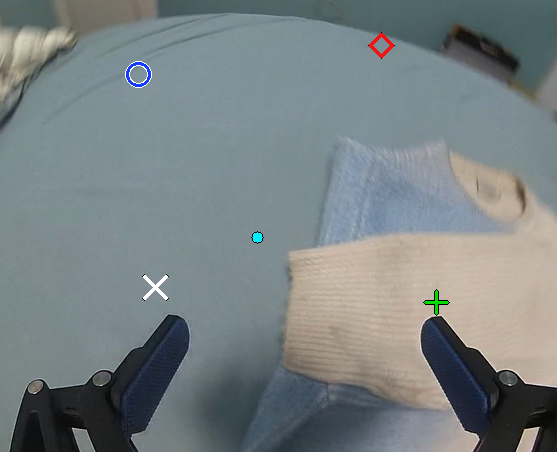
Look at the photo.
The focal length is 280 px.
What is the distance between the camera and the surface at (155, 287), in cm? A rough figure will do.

Roughly 23 cm

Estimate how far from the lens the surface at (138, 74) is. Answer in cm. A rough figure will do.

Roughly 39 cm

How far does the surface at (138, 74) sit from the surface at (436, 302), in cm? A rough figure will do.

Roughly 54 cm

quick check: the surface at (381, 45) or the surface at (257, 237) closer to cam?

The surface at (257, 237)

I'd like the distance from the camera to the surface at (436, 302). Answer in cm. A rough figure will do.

Roughly 21 cm

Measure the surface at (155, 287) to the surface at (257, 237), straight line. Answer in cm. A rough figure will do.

Roughly 11 cm

